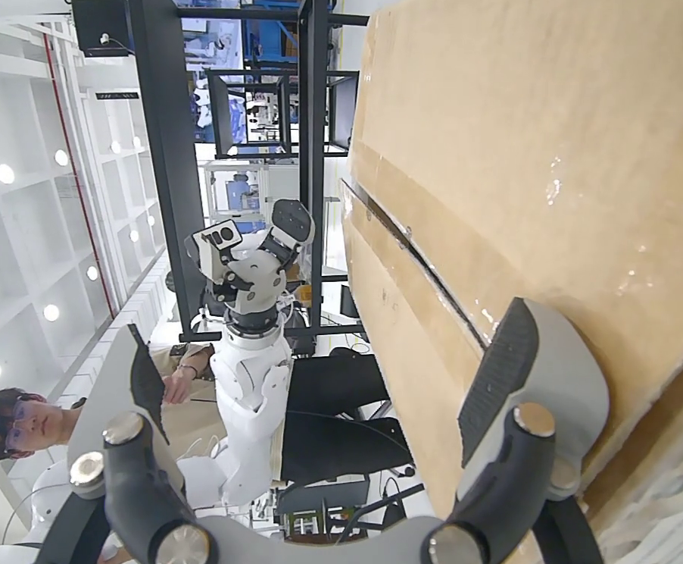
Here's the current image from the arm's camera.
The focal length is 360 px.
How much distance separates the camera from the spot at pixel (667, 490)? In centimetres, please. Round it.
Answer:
8 cm
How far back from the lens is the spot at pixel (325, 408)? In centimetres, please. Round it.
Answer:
107 cm
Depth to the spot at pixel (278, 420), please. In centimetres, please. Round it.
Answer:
56 cm
